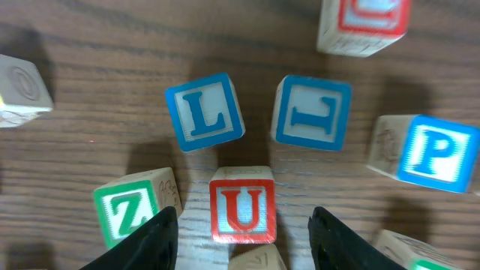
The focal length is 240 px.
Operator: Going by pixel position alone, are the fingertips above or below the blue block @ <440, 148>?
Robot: below
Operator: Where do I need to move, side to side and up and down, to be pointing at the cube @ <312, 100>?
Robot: right 1.3 in / up 1.5 in
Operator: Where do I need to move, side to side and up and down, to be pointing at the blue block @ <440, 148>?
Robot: right 3.5 in / up 0.8 in
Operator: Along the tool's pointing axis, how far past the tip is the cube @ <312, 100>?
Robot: 1.3 in
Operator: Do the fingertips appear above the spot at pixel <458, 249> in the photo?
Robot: yes
